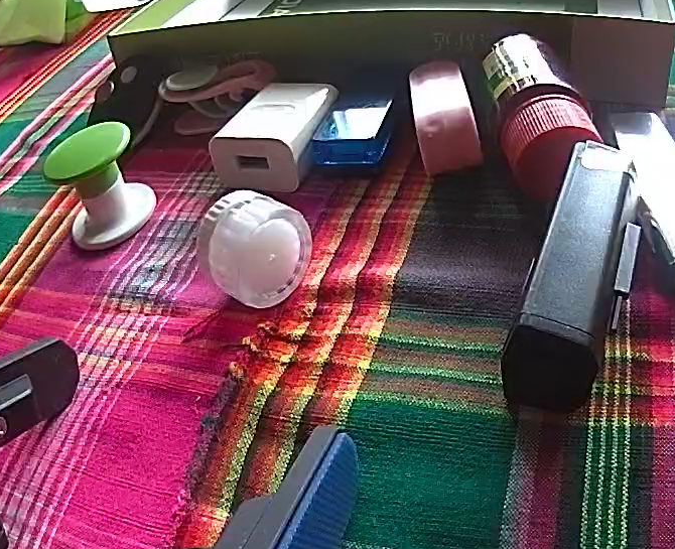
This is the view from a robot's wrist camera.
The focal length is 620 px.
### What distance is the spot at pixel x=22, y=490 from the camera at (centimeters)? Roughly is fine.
Around 14 cm

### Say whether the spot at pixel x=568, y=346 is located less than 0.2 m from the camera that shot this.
Yes

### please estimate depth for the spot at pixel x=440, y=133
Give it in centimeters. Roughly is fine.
Around 18 cm

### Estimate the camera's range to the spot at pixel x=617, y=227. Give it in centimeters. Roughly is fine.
Around 13 cm

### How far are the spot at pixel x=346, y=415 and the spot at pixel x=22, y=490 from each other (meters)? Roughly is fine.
Around 0.09 m

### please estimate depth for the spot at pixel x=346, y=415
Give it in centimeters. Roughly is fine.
Around 14 cm

